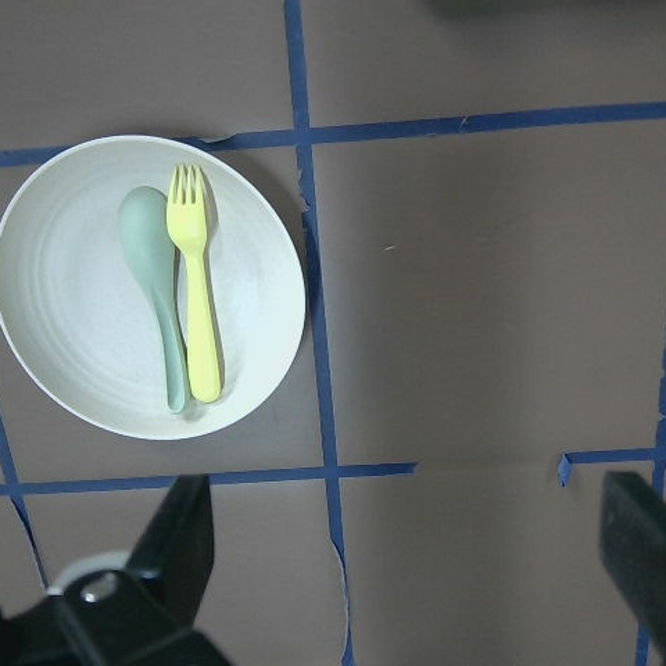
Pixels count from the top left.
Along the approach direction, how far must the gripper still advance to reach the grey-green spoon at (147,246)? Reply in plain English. Along the gripper's pointing direction, the grey-green spoon at (147,246) lies ahead of the fingertips by 26.1 cm.
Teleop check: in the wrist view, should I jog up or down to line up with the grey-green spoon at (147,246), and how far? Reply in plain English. On the wrist cam picture, the grey-green spoon at (147,246) is away from where the fingers aim, vertically, by 3.9 cm up.
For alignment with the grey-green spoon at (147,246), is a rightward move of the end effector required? no
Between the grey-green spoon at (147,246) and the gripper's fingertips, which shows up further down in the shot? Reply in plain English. The gripper's fingertips are further down in the shot.
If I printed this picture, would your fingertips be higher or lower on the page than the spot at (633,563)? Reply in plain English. The fingertips are higher in the picture.
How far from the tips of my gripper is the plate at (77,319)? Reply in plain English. The Euclidean distance from the gripper fingertips to the plate at (77,319) is 34.6 cm.
